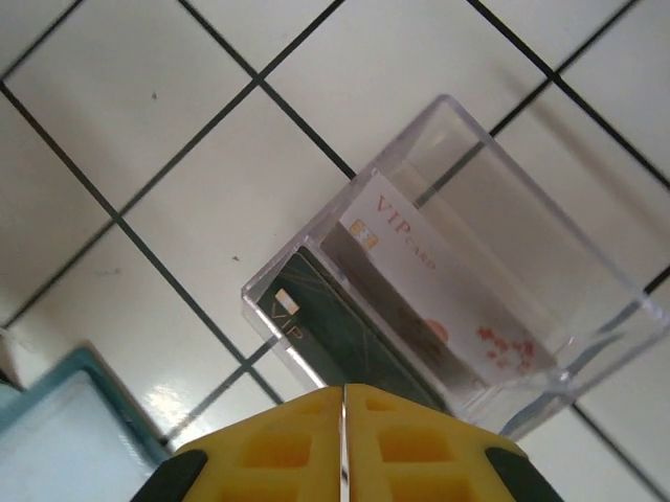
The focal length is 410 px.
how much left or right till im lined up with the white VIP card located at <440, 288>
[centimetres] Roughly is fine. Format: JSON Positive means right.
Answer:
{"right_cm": 3}
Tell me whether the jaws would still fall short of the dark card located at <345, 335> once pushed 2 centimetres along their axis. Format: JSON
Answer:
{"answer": true}
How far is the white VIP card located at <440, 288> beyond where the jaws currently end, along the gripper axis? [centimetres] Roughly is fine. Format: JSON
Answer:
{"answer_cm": 6}
